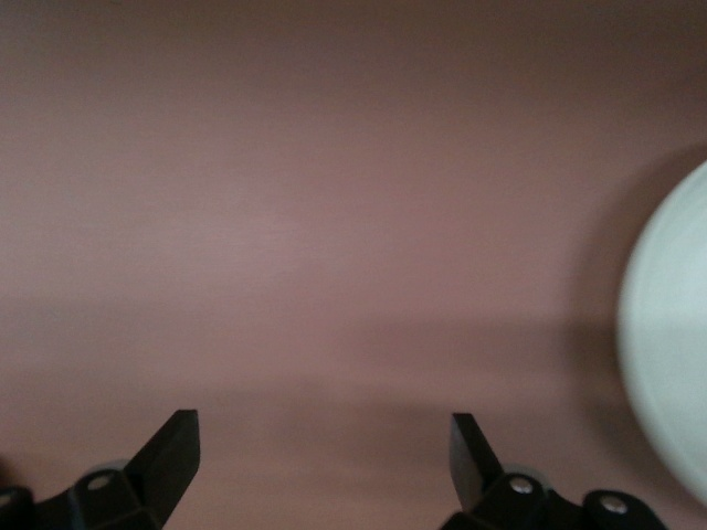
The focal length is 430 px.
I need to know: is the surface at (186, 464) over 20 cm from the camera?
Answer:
no
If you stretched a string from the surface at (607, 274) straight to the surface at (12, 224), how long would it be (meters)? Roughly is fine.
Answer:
Approximately 0.39 m.
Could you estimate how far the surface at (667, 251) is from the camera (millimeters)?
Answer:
Around 242 mm.
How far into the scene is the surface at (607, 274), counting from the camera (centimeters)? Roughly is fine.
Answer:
Around 25 cm.
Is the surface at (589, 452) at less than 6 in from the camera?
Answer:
no
